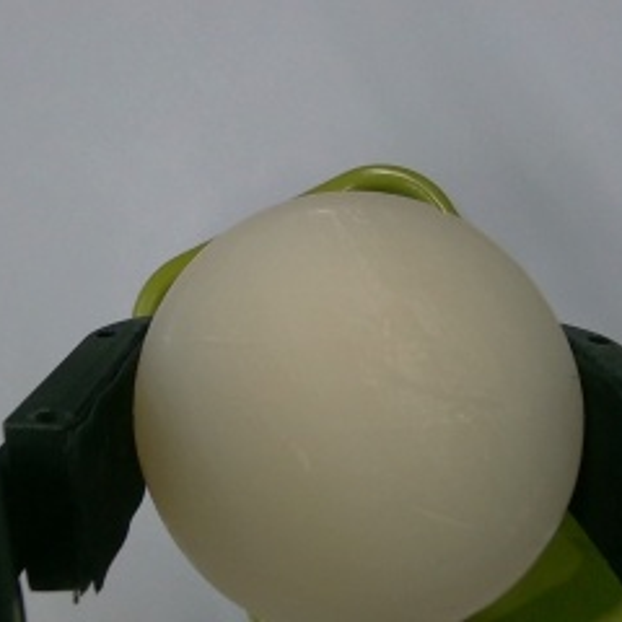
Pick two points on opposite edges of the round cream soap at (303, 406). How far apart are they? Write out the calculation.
Real size ≈ 6.3 cm
Edge pixels: (136, 406), (581, 406)
Apparent size = 581 − 136 = 445 px
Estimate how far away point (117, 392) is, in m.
0.077
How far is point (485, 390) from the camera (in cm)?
7.2
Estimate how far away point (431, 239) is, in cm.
7.6
